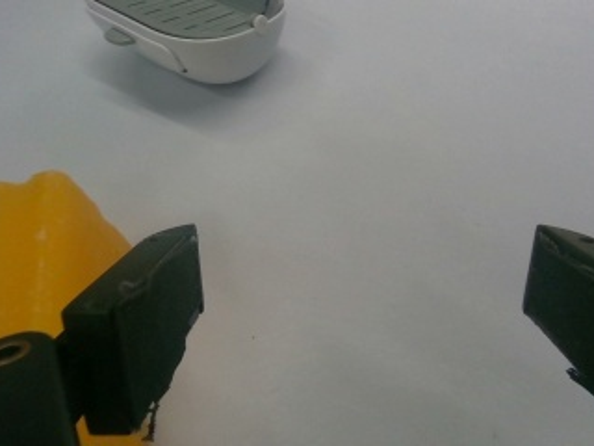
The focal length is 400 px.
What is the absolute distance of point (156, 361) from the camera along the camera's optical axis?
2.99 inches

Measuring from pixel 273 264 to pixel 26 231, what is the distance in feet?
0.33

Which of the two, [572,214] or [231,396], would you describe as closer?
[231,396]

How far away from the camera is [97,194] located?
235 mm

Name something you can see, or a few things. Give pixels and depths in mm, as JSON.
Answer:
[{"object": "dish", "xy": [190, 32], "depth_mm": 233}, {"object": "bar", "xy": [23, 255], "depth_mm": 136}]

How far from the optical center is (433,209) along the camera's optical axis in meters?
0.21

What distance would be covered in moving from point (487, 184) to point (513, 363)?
3.69 inches

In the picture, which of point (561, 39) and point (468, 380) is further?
point (561, 39)

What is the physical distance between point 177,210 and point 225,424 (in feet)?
0.36

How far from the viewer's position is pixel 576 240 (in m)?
0.08

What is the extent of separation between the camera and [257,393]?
170mm

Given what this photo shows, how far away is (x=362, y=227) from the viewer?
206mm

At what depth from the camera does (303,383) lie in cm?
16.9

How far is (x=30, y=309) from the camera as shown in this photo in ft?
0.41

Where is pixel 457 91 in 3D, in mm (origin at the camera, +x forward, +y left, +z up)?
(249, -102, 83)

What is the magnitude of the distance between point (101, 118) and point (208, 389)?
0.620 feet

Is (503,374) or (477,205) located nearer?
(503,374)

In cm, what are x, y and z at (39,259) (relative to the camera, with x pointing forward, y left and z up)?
(13.5, 8.2, -1.2)
